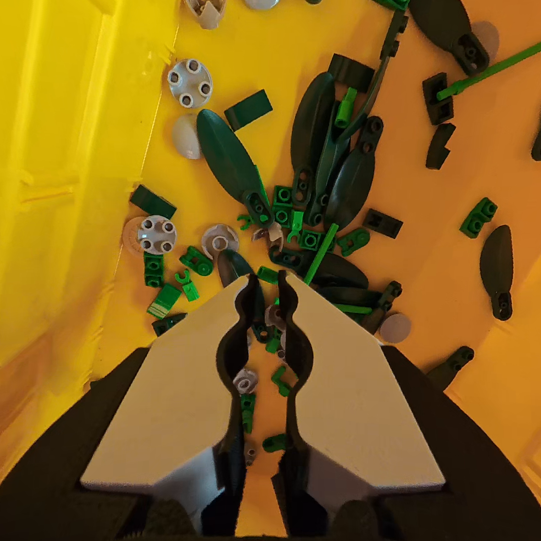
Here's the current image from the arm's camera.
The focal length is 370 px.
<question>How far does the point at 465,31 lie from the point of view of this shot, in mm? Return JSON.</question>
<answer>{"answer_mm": 143}</answer>
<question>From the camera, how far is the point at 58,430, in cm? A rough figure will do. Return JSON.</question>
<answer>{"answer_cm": 7}</answer>
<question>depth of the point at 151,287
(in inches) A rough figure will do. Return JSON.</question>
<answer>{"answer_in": 6}</answer>
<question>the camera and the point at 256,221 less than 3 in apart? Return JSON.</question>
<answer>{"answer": false}</answer>
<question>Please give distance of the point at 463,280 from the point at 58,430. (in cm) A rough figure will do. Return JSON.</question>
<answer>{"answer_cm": 18}</answer>
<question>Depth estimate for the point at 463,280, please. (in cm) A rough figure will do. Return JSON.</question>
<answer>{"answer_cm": 18}</answer>
